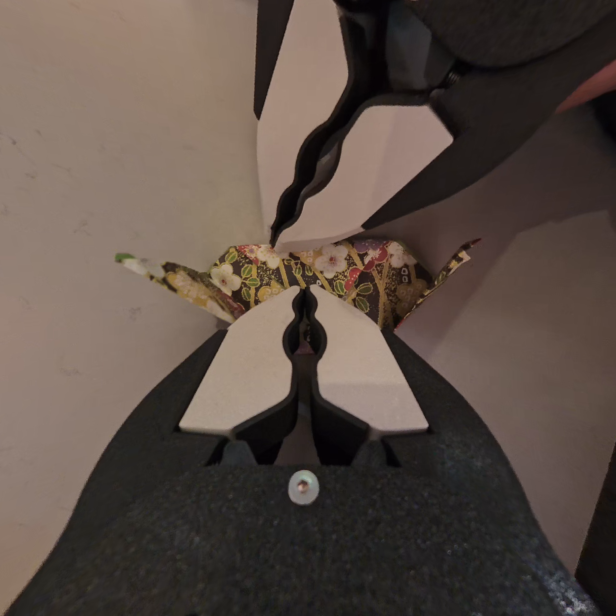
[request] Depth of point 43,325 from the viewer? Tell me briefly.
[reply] Approximately 5.6 inches.
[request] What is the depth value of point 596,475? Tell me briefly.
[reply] Somewhere near 5.7 inches.
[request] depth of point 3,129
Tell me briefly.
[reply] The camera is 5.8 inches from point 3,129.
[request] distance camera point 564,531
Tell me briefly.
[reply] Looks like 5.6 inches.
